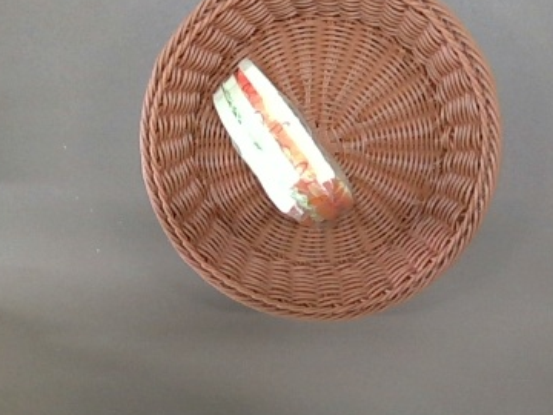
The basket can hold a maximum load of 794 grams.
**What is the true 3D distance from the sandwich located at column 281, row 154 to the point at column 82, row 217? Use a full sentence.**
In the real scene, the sandwich located at column 281, row 154 and the point at column 82, row 217 are separated by 23.5 cm, point to point.

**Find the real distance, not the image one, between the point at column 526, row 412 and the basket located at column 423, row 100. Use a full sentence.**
The distance separating the point at column 526, row 412 and the basket located at column 423, row 100 is roughly 32.9 cm.

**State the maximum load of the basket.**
794 grams

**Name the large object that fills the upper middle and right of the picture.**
A round woven basket

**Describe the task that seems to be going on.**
A packaged item is being placed into or picked out of a basket.

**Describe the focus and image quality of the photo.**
Slightly soft and low resolution

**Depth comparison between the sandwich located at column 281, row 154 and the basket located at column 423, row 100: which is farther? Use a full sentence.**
Between the sandwich located at column 281, row 154 and the basket located at column 423, row 100, the object deeper in the scene is the basket.

